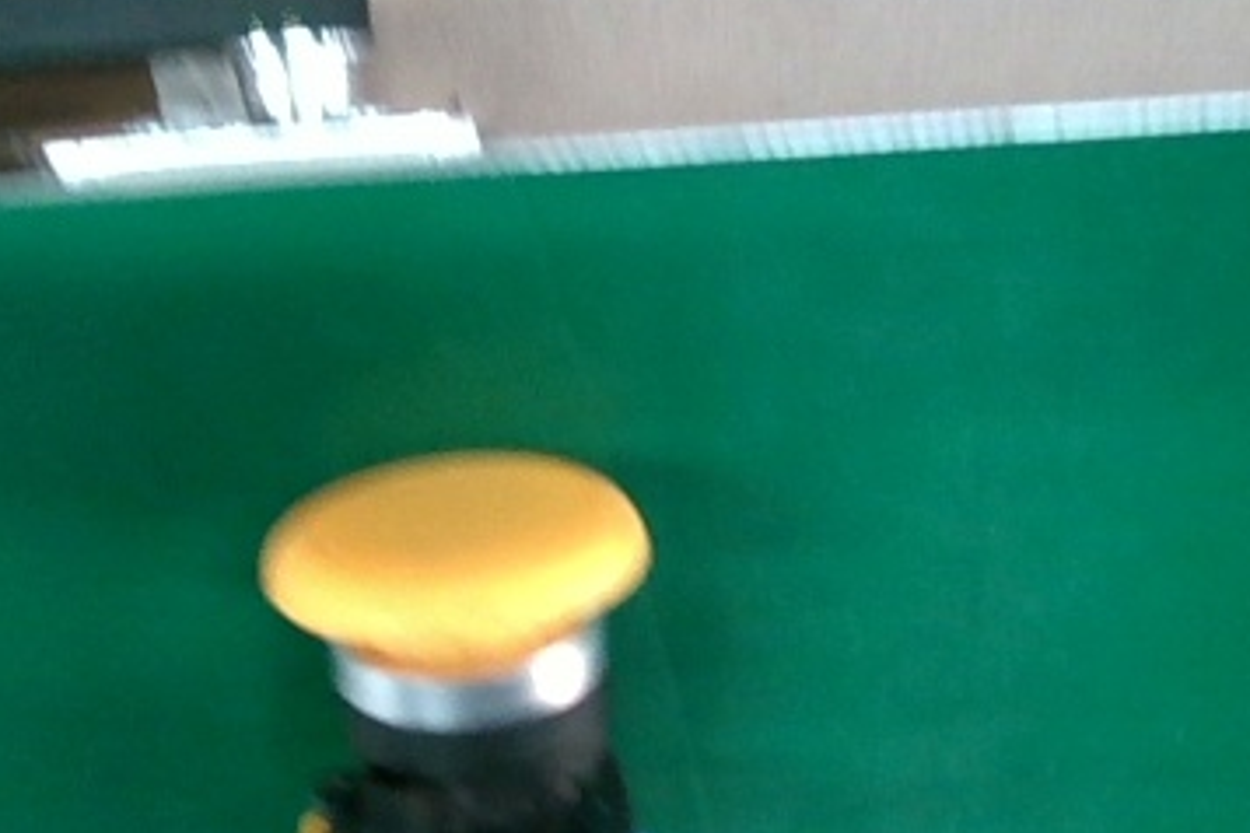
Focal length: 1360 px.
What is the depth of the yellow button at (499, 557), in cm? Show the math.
True size: about 4.0 cm
Endpoints: (274, 602), (641, 529)
Size in pixels = sqrt((641 - 274)^2 + (602 - 529)^2) = 374 px
Depth = focal length * true size / size in pixels = 1360 * 4.0 / 374 = 14.5 cm
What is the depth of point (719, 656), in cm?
16.2
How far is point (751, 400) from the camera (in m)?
0.155
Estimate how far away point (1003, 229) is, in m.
0.151
